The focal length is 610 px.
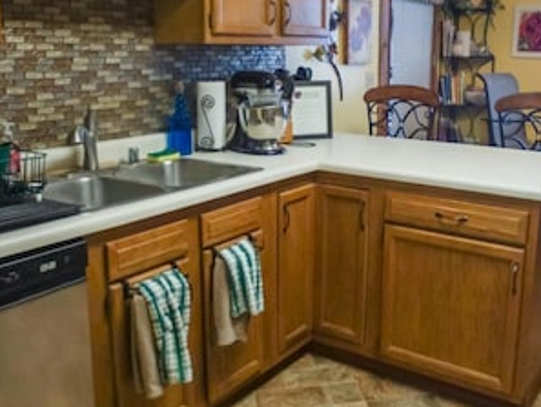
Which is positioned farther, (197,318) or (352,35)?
(352,35)

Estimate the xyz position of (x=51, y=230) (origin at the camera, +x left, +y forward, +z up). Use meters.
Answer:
(0.54, 1.56, -0.07)

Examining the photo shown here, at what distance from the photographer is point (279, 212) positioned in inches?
91.1

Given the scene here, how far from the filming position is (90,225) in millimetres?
1638

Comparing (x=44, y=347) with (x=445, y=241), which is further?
(x=445, y=241)

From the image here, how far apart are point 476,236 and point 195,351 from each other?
1.04 metres

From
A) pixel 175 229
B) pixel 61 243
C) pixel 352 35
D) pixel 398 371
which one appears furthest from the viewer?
pixel 352 35

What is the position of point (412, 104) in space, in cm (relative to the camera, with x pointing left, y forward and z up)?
(-81, 342, 56)

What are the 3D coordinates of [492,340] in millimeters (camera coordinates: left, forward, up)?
(-796, 2162, -487)

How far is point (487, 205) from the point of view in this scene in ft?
6.77

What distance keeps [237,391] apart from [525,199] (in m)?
1.26

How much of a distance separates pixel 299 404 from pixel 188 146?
1133 mm

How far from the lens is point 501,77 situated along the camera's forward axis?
434cm

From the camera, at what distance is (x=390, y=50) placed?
426 centimetres

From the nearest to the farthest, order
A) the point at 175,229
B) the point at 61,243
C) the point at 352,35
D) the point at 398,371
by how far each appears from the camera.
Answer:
the point at 61,243
the point at 175,229
the point at 398,371
the point at 352,35

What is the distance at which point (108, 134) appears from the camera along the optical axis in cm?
240

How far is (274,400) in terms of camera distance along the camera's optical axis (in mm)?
2383

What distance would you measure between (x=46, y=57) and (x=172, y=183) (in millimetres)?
637

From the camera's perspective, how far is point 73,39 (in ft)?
7.24

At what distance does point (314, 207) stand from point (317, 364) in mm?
691

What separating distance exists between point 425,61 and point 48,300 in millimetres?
3909

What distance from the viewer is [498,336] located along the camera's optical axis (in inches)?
84.5
